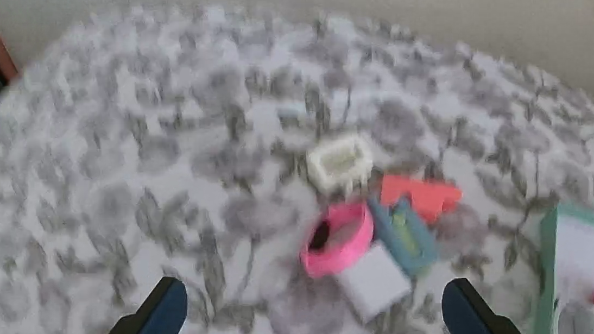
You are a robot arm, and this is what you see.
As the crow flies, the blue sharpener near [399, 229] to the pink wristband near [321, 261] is 6.8 centimetres.
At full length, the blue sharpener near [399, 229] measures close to 6.3 centimetres.
